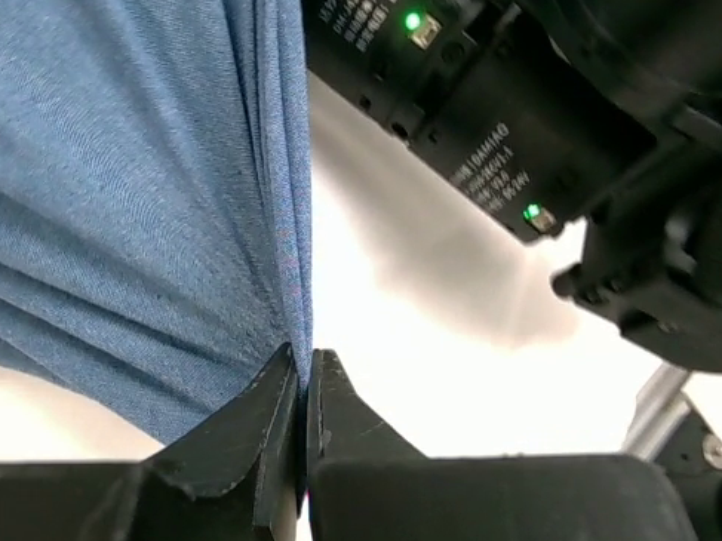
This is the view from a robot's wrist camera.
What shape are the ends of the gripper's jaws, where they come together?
tapered, narrowing toward the tip
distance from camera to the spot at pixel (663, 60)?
126 millimetres
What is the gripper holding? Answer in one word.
cloth
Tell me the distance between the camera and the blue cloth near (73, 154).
149 millimetres
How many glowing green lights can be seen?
two
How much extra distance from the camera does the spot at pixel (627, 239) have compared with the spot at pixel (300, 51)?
24 millimetres
